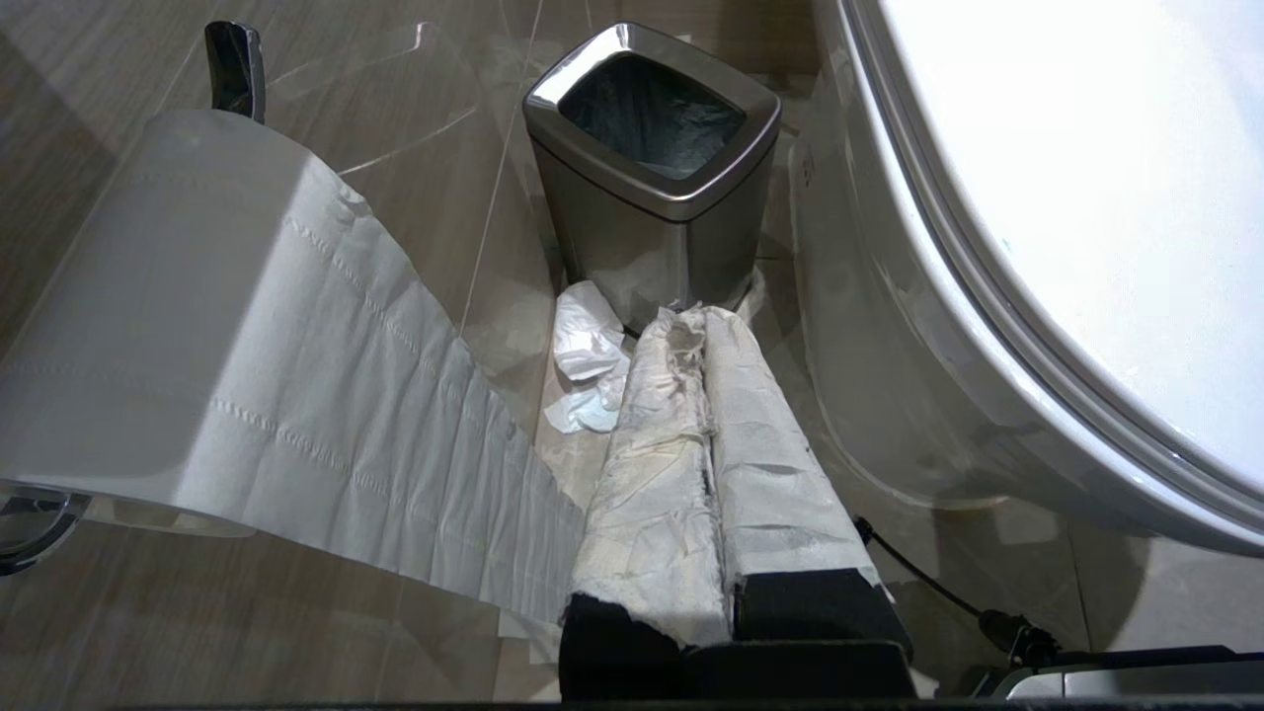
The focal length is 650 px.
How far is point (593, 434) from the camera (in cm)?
80.3
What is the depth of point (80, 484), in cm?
13.2
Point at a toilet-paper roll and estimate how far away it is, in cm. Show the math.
Position in the image: (318, 408)
Edge pixels: (269, 532), (357, 194)
Size in pixels = √((357 - 269)² + (532 - 194)²) = 349 px
True size ≈ 10.3 cm
Depth = focal length × true size / size in pixels = 650 × 10.3 / 349 = 19.2 cm
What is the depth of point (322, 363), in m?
0.19
